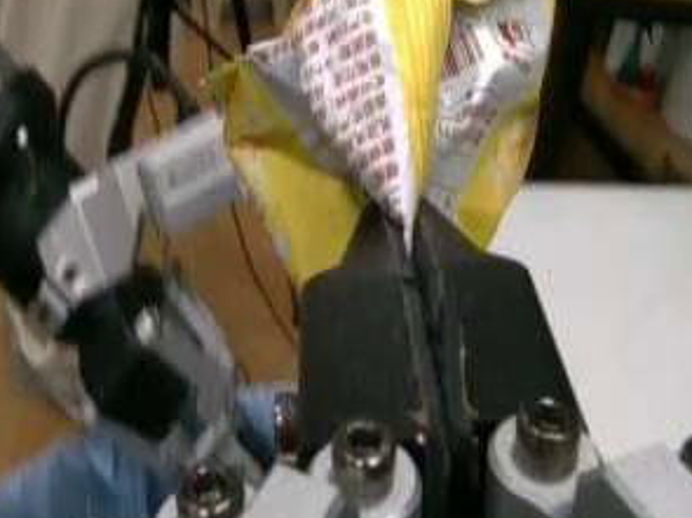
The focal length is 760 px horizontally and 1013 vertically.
How far off is the spot at 439,146 from whoever took this picture in inches? Number only. 5.7
From this vantage point, how far off is the spot at 336,209 in inches? Number only. 5.6
Estimate the true distance between the spot at 38,155 and the spot at 392,153. In inches, please. Number only. 8.5
Quick one: depth of the spot at 294,181 in inches? Number only. 5.8
Is the spot at 669,298 farther from the camera than the spot at 38,155, or is it the other way around? spot at 669,298
What's the distance between the spot at 669,298 and the spot at 336,209 in inches? Number only. 22.5
Estimate the camera's range to the spot at 113,472. In inches, please. Number only. 12.1
